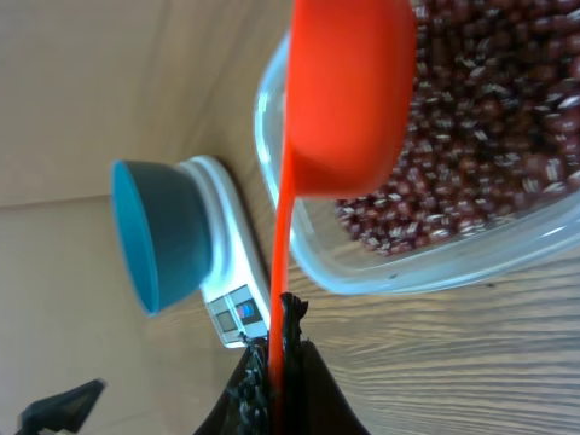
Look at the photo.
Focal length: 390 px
If I'm looking through this camera, how far away is pixel [129, 192]?
roughly 46 centimeters
Find the distance between pixel [441, 77] and the camera.
roughly 15 centimeters
From this vantage point, how far off is pixel [488, 340]?
roughly 20 centimeters
Which of pixel [416, 168] and pixel [11, 167] is at the front, depth-wise?
pixel [416, 168]
How far is pixel [251, 303] away from pixel [488, 340]?
roughly 24 centimeters
